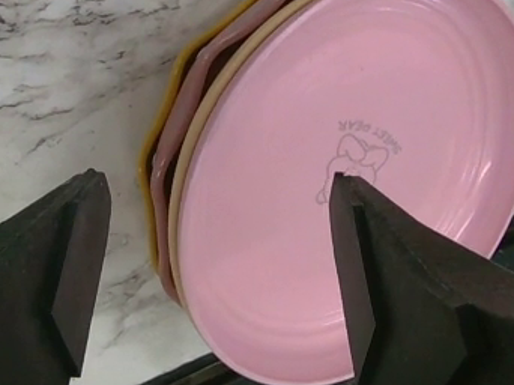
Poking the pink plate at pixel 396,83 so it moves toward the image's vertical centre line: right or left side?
Right.

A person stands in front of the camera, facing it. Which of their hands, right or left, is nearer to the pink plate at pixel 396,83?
Left.

